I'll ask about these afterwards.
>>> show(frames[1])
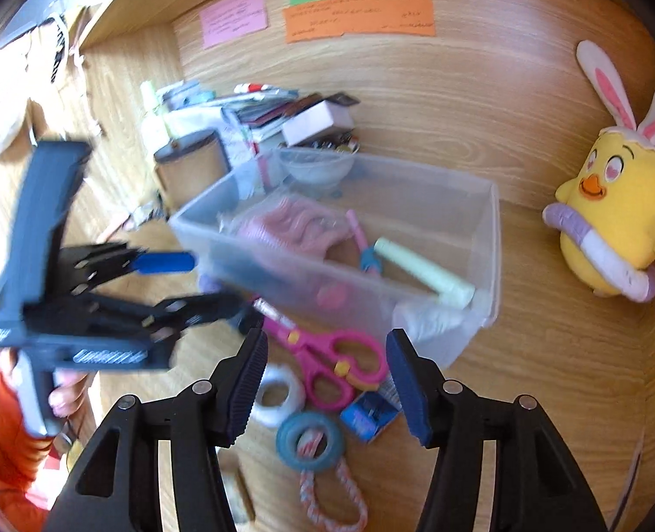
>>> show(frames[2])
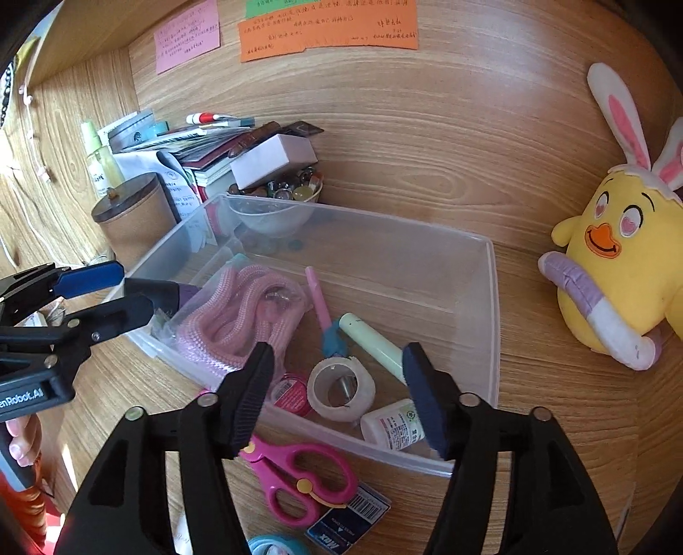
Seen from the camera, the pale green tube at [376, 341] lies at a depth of 17.6cm.
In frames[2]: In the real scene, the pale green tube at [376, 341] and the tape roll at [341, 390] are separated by 4.1cm, point to point.
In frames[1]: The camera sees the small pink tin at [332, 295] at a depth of 17.2cm.
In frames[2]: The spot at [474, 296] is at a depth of 17.1cm.
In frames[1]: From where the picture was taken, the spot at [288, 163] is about 31.8cm away.
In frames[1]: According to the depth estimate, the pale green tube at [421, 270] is 20.1cm from the camera.
